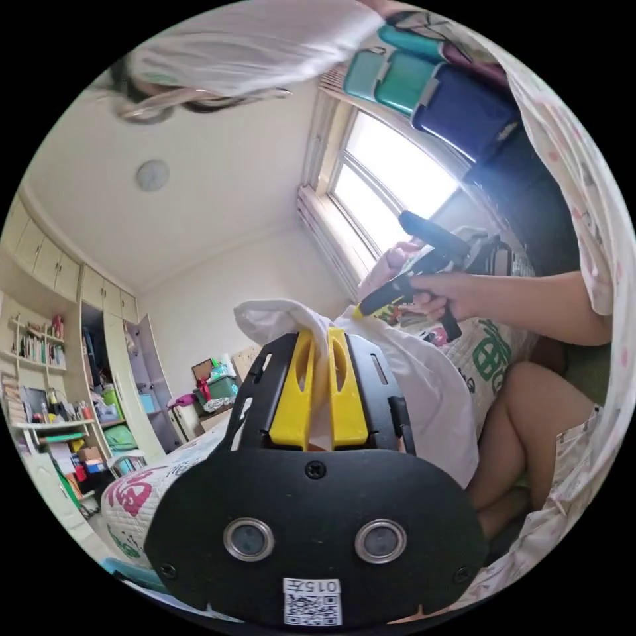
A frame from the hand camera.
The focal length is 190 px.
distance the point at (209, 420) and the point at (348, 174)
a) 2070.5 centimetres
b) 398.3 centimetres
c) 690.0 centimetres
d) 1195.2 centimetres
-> b
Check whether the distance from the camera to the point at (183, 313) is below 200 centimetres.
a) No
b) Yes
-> a
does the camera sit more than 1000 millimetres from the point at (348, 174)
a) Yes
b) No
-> a
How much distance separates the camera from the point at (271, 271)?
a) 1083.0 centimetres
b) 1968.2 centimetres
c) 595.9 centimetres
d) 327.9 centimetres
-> d
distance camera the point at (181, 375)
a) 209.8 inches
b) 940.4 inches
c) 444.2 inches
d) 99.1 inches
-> d
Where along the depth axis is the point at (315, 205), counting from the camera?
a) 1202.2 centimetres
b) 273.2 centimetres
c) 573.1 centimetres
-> b
